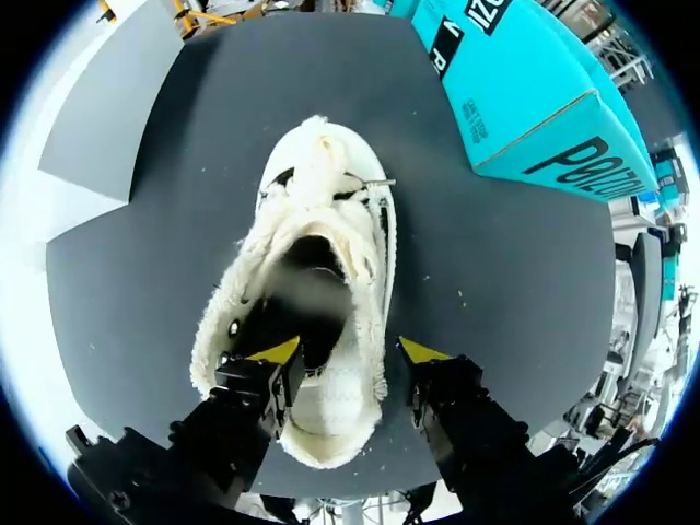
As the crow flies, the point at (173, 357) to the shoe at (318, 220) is 8.3 inches.
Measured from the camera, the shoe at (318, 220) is 3.8 inches away.
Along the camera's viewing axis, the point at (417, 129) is 7.6 inches out.
